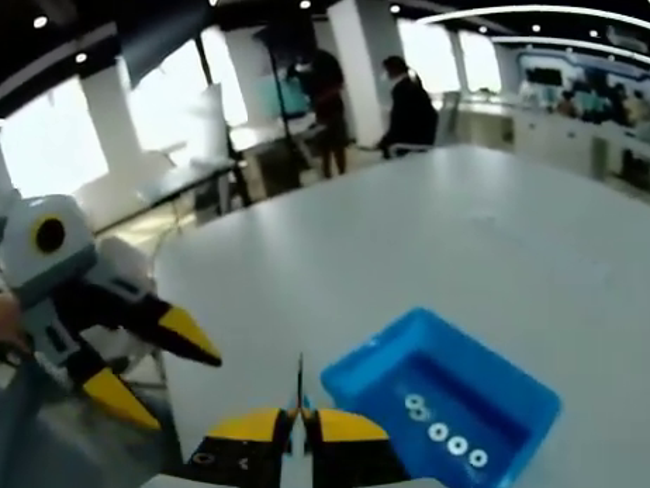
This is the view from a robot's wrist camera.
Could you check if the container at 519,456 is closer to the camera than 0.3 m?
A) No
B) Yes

B

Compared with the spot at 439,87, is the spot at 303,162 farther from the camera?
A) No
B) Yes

A

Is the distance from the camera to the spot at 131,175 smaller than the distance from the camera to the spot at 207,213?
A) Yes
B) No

B

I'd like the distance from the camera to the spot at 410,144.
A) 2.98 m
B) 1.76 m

B

